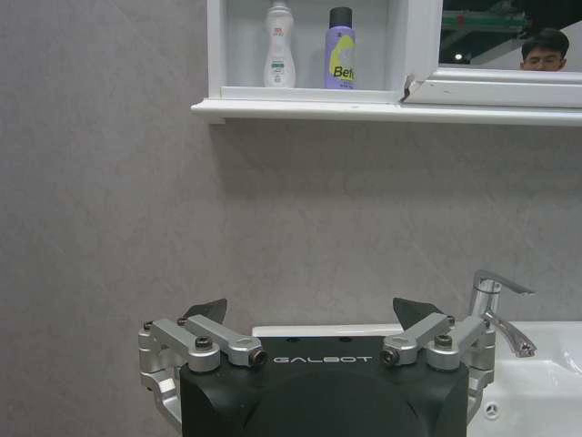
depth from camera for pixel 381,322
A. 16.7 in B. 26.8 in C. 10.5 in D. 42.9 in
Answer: B
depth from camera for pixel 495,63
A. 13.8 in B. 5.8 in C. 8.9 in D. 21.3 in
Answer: D
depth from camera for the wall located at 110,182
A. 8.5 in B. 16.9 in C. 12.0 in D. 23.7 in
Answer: D
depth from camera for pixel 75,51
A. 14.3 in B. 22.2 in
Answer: B
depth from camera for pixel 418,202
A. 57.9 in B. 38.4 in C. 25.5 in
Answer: C
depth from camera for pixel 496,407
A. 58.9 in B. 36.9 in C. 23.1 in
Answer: C
